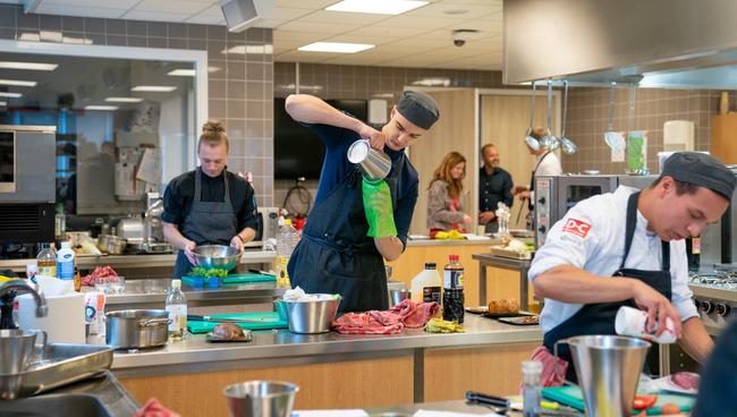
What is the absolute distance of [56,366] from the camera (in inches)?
104

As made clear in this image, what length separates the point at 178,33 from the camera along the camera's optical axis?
8.51m

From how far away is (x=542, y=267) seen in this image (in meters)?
2.65

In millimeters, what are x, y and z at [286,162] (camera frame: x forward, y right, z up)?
(11883, -1016, 568)

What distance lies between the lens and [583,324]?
2.74 meters

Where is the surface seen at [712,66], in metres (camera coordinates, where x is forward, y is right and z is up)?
(5.33, 1.91, 0.79)

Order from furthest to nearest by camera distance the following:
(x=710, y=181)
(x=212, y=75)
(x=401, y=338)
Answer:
(x=212, y=75), (x=401, y=338), (x=710, y=181)

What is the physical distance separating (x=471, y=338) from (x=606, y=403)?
1525 millimetres

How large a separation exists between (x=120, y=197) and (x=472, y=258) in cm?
326

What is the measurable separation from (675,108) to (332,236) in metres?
7.42

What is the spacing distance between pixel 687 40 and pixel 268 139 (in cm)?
453

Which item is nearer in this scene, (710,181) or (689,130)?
(710,181)

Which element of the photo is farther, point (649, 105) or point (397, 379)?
point (649, 105)

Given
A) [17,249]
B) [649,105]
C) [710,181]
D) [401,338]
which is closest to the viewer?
[710,181]

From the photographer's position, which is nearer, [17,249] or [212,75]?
[17,249]

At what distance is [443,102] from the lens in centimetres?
1257

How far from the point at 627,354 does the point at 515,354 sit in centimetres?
168

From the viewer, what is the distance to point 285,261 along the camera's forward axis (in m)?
5.56

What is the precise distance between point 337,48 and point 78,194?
326 centimetres

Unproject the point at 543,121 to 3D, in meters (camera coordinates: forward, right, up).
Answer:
(12.85, 2.34, 1.16)

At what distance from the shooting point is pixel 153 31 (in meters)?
8.42

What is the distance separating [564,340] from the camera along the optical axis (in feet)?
8.27

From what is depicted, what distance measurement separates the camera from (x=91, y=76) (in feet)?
28.5
